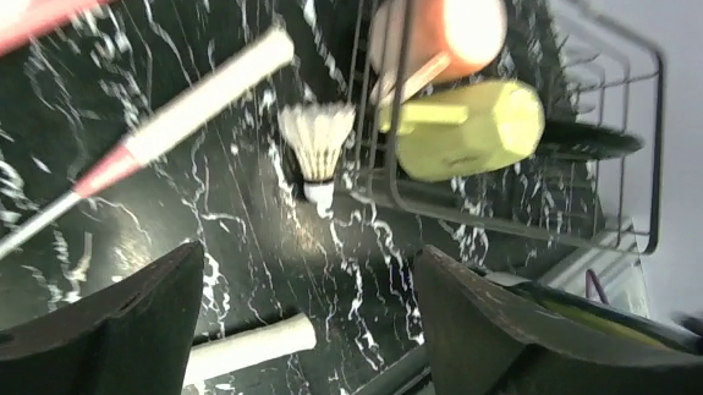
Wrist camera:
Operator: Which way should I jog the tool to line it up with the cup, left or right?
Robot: right
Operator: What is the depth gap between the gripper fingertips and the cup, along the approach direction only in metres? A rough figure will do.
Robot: about 0.21 metres
